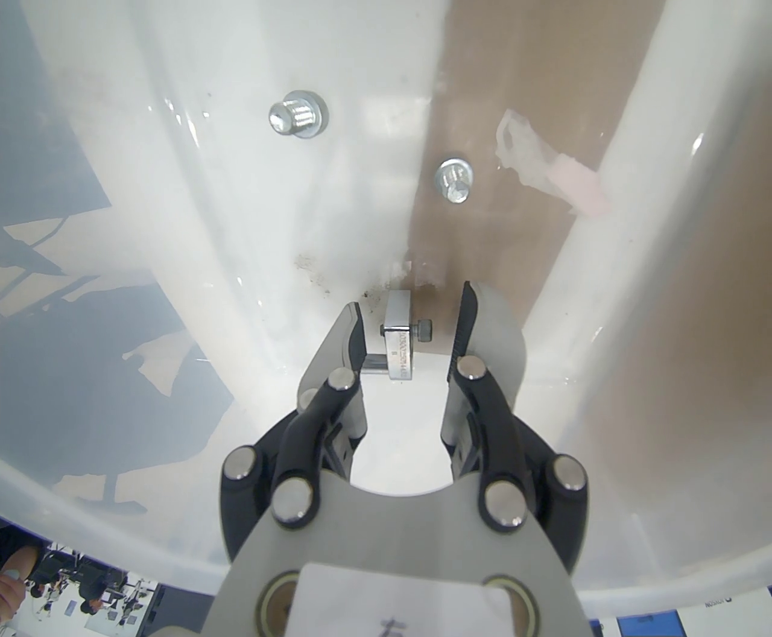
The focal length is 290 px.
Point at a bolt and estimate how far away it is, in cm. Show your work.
Pixel: (298, 116)
Opposite edges: (270, 109), (328, 118)
Size in the image = √((328 − 270)² + (118 − 109)²) = 59 px
True size ≈ 1.8 cm
Depth = focal length × true size ÷ size in the image = 290 × 1.8 ÷ 59 = 8.8 cm
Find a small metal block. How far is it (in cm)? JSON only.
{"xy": [400, 345], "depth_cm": 11.6}
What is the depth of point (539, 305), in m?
0.132
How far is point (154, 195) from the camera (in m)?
0.104
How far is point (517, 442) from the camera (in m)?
0.069
